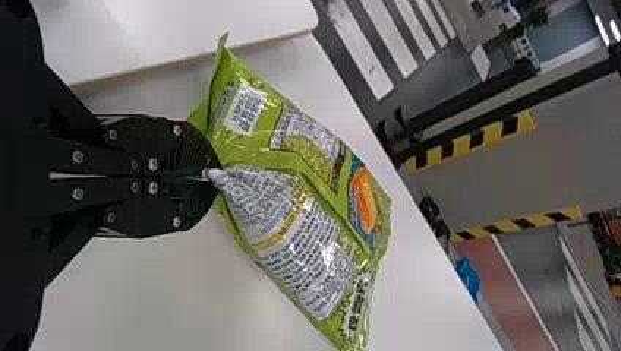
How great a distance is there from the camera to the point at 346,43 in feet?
7.428

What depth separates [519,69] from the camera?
6.683 feet

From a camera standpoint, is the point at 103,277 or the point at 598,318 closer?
the point at 103,277

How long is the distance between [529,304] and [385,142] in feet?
8.348

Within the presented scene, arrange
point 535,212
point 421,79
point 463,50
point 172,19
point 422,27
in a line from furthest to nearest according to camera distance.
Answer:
point 463,50 → point 422,27 → point 421,79 → point 535,212 → point 172,19

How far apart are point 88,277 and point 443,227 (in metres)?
2.282

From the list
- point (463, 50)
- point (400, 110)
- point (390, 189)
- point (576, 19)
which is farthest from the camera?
point (576, 19)

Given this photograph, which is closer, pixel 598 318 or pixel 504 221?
pixel 504 221

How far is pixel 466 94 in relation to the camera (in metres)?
2.241

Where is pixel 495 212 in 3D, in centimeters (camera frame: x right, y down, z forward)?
(118.2, 25.4, 207.6)

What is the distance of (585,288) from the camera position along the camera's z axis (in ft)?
19.290

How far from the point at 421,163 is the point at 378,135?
14.10 inches

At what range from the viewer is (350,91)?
6.812ft

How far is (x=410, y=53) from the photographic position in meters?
3.241

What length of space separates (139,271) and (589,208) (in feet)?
7.570

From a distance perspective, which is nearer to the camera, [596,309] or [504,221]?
[504,221]

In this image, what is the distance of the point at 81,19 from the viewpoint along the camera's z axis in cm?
22.6

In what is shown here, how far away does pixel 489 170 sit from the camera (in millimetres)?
1990

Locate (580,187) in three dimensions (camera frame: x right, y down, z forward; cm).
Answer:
(149.7, 7.8, 177.9)

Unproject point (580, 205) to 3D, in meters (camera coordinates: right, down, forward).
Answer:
(1.527, 0.181, 1.815)

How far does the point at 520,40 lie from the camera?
38.100 ft

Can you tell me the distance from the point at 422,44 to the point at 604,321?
6566mm

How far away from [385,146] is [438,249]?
1611 mm
